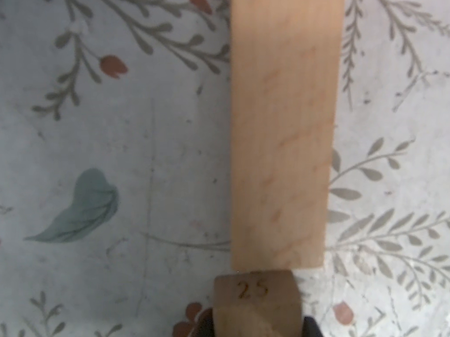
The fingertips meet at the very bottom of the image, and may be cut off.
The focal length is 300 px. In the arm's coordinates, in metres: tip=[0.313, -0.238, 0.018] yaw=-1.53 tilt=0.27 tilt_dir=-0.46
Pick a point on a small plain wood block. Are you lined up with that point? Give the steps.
Small plain wood block: at (255, 326)
Where the gripper would land: (258, 332)
Gap right in the image ≈ -0.002 m
Gap up in the image ≈ 0.015 m
Image right, in the arm's axes = (cos(yaw), sin(yaw)) = (cos(-1.53), sin(-1.53)) = (0.041, -0.999)
Image up, in the arm's axes = (-sin(yaw), cos(yaw)) = (0.999, 0.041)
Move = gap right × image right + gap up × image up = -0.002 × (0.041, -0.999) + 0.015 × (0.999, 0.041) = (0.015, 0.003) m
Goal = tip + move = (0.313, -0.238) + (0.015, 0.003) = (0.328, -0.235) m
Distance to move = √(0.015² + 0.003²) = 0.015 m
Lined up (within 0.02 m)? 0.015 < 0.02, so yes
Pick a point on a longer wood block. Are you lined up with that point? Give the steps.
Longer wood block: at (282, 96)
Where the gripper would land: (258, 332)
Gap right in the image ≈ 0.004 m
Gap up in the image ≈ 0.069 m
Image right, in the arm's axes = (cos(yaw), sin(yaw)) = (cos(-1.53), sin(-1.53)) = (0.041, -0.999)
Image up, in the arm's axes = (-sin(yaw), cos(yaw)) = (0.999, 0.041)
Move = gap right × image right + gap up × image up = 0.004 × (0.041, -0.999) + 0.069 × (0.999, 0.041) = (0.069, -0.001) m
Goal = tip + move = (0.313, -0.238) + (0.069, -0.001) = (0.382, -0.239) m
Distance to move = √(0.069² + (-0.001)²) = 0.069 m
Lined up (within 0.02 m)? 0.069 ≥ 0.02, so no
